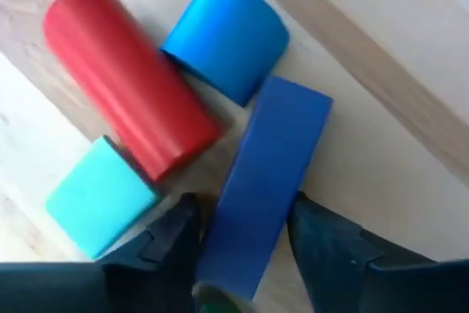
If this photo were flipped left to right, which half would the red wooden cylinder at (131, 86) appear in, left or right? right
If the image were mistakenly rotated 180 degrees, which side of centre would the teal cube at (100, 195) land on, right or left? right
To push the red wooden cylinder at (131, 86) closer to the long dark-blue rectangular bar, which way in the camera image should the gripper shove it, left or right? right
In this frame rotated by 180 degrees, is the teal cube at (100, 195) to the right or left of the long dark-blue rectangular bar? right
